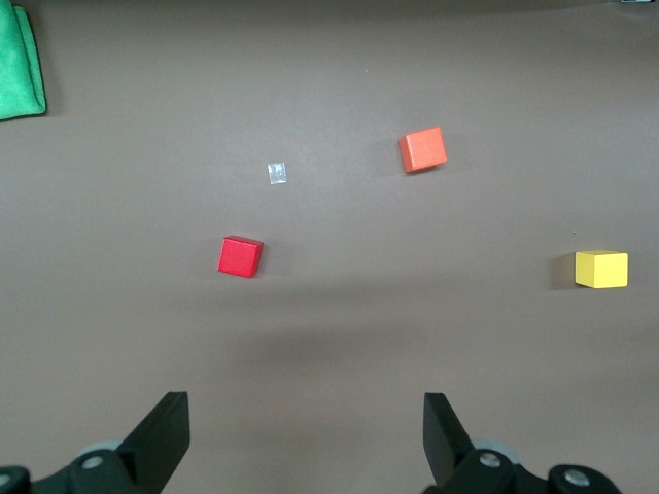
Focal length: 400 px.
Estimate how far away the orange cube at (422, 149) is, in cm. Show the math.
Actual size ≈ 5.1 cm
Opposite edges: (418, 131), (427, 168)
Size in pixels = √((427 - 418)² + (168 - 131)²) = 38 px
Distance from the camera = focal length × actual size / size in pixels = 400 × 5.1 / 38 = 53.7 cm
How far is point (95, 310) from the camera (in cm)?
60.1
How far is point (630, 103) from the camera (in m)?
0.60
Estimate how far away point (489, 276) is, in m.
0.62
